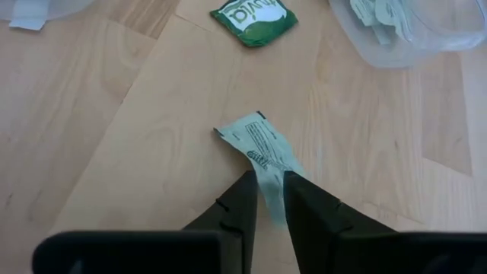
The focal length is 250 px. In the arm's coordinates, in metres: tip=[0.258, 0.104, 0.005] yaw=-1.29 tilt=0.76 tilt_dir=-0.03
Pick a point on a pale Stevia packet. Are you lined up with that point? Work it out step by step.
Pale Stevia packet: pixel (258, 141)
Where the gripper would land, going straight down: (264, 182)
Gap right in the picture ≈ -0.002 m
Gap up in the picture ≈ 0.020 m
Picture right, in the arm's axes = (cos(yaw), sin(yaw)) = (cos(-1.29), sin(-1.29)) = (0.277, -0.961)
Picture up, in the arm's axes = (-sin(yaw), cos(yaw)) = (0.961, 0.277)
Move = gap right × picture right + gap up × picture up = -0.002 × (0.277, -0.961) + 0.020 × (0.961, 0.277) = (0.019, 0.007) m
Goal = tip + move = (0.258, 0.104) + (0.019, 0.007) = (0.277, 0.111) m
Distance to move = √(0.019² + 0.007²) = 0.02025 m
Lined up (within 0.02 m)? 0.02025 ≥ 0.02, so no
